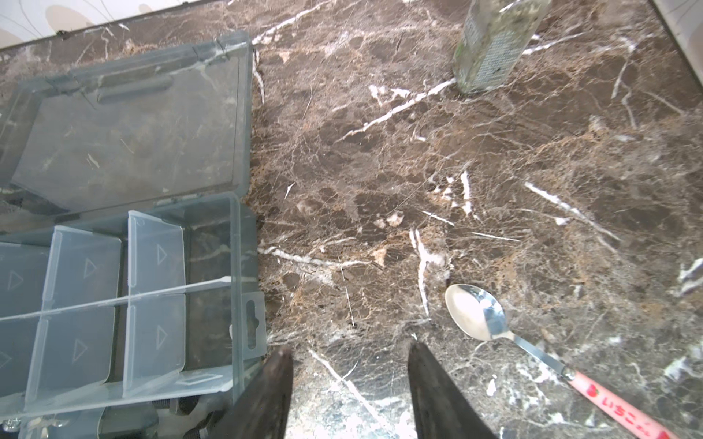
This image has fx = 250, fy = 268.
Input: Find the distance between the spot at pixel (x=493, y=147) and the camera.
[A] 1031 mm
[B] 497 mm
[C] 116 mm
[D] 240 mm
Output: D
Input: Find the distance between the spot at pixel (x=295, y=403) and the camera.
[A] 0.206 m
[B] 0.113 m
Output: A
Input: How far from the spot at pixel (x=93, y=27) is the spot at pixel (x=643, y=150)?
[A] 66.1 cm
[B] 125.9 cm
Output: A
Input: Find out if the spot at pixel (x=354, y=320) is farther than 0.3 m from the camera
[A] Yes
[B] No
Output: B
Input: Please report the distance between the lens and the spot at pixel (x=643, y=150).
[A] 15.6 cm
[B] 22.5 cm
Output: B
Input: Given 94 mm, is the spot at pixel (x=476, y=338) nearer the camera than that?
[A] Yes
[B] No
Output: B
